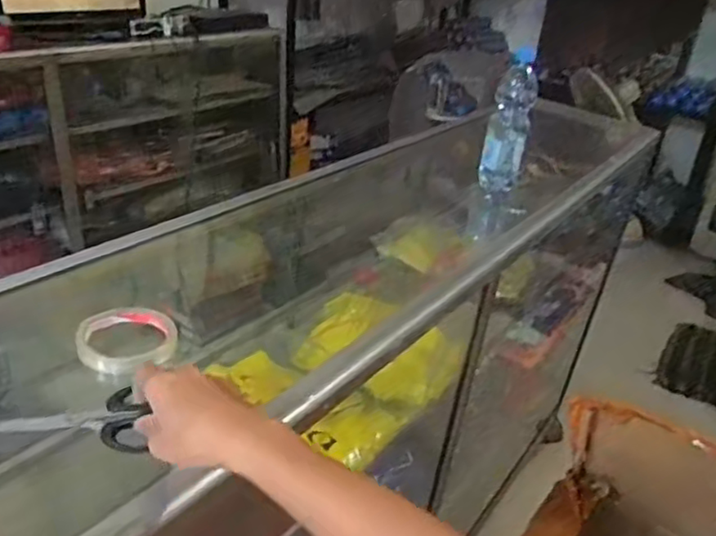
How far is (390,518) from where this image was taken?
37.3 centimetres

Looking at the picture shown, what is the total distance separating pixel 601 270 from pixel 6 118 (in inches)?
69.06

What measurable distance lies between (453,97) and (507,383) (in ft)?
4.193

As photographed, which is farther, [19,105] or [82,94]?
[82,94]

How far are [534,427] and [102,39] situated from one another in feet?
6.261

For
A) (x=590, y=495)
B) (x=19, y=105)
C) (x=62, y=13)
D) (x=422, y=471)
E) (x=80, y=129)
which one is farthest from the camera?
(x=80, y=129)

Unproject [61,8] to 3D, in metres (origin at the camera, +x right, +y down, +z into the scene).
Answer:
(-0.914, -0.800, 1.981)

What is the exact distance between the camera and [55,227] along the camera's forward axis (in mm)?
2005

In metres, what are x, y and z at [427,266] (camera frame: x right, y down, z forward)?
(0.145, -0.003, 1.337)

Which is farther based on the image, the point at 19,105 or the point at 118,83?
the point at 118,83

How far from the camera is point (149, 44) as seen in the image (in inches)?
82.37

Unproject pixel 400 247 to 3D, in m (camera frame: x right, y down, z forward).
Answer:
(0.091, -0.043, 1.394)

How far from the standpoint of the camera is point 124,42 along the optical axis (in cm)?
209.7

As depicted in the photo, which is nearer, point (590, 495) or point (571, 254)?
point (590, 495)

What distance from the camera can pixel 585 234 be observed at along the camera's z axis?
1.720 metres

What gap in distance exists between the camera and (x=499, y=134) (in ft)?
3.701

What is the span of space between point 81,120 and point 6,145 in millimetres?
422

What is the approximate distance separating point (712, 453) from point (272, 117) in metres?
2.287

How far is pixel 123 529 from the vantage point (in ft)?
1.483

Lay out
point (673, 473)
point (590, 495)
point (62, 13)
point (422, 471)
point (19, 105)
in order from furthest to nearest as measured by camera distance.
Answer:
point (62, 13) > point (19, 105) > point (422, 471) > point (590, 495) > point (673, 473)

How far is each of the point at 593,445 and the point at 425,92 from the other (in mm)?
1841

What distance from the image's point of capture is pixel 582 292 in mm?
1825

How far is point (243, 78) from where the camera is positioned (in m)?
2.548
